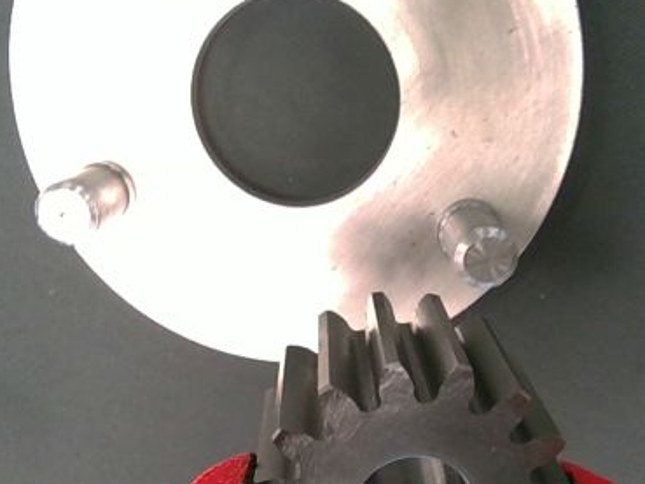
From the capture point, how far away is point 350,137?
0.171 metres

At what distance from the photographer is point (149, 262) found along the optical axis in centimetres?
17.5

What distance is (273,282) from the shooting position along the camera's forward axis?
0.175 m

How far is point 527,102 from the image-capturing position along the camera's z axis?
0.531 ft

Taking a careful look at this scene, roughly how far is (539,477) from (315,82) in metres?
0.111

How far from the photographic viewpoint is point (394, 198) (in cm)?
16.9

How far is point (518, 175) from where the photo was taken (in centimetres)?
16.6

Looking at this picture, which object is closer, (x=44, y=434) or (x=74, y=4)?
(x=74, y=4)

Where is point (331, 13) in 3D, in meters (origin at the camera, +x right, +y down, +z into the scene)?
(0.002, -0.052, 0.164)

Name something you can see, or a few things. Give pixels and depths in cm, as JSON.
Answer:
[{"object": "held gear", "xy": [411, 479], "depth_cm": 9.5}]

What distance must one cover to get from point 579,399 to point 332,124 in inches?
4.08

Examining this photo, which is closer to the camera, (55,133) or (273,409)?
(273,409)

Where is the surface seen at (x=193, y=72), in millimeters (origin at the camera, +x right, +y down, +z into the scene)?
(-30, -39, 164)

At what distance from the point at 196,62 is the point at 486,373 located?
107 mm

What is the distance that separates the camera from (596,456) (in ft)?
0.636

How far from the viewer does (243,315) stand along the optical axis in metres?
0.178

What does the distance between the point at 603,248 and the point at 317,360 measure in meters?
0.109

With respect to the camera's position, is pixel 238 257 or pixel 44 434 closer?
pixel 238 257
